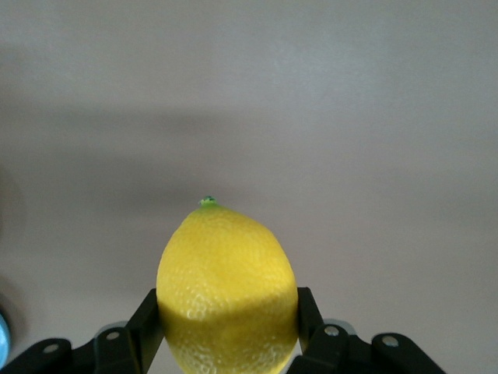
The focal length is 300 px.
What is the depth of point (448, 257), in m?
0.470
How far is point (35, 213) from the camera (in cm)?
44.5
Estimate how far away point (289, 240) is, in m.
0.460
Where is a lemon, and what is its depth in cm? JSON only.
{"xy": [227, 290], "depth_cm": 12.3}
